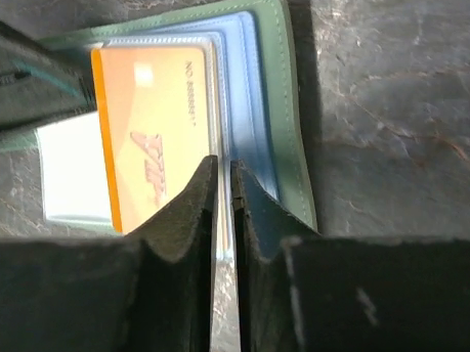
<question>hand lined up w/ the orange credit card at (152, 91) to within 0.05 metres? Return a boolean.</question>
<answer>True</answer>
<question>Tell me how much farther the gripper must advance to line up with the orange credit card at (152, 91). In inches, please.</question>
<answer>Approximately 1.1 inches</answer>
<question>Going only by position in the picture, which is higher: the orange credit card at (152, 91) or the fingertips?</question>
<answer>The orange credit card at (152, 91)</answer>
